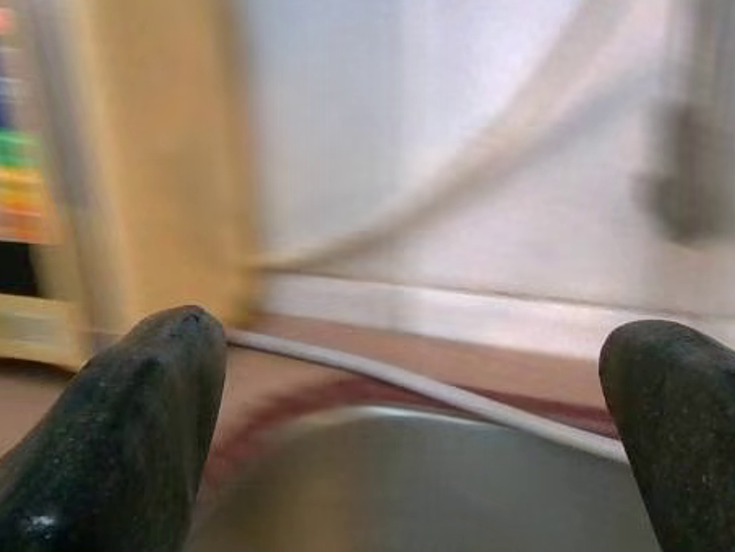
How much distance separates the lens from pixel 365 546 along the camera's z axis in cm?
38.4

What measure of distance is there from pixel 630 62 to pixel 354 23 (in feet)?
0.538

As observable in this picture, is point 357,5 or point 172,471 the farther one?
point 357,5

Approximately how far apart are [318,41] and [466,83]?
10.0cm

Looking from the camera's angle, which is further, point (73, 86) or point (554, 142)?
point (554, 142)

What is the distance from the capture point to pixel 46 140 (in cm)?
31.0

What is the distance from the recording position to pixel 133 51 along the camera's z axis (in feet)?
1.042

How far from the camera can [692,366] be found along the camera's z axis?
0.080 metres

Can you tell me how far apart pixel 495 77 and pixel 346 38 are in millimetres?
98

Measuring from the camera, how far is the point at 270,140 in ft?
1.476

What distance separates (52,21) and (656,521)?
12.17 inches

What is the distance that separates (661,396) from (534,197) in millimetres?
321

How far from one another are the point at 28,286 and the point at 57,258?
0.028 meters

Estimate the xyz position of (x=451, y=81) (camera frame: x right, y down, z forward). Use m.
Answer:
(0.050, -0.116, 0.395)

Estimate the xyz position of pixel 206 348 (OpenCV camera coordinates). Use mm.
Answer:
(-23, 10, 93)

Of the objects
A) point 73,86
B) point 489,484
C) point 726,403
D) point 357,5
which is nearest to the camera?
point 726,403

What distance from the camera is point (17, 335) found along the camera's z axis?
13.93 inches

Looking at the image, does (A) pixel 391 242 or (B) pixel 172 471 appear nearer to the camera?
(B) pixel 172 471

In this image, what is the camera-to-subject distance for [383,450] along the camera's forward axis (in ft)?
1.221

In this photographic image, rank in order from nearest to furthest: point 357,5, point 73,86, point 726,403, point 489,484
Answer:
point 726,403 → point 73,86 → point 489,484 → point 357,5

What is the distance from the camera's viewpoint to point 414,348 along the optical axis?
42.6cm

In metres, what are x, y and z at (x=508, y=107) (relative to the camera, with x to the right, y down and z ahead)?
(0.082, -0.098, 0.386)

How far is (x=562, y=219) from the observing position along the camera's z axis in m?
0.391
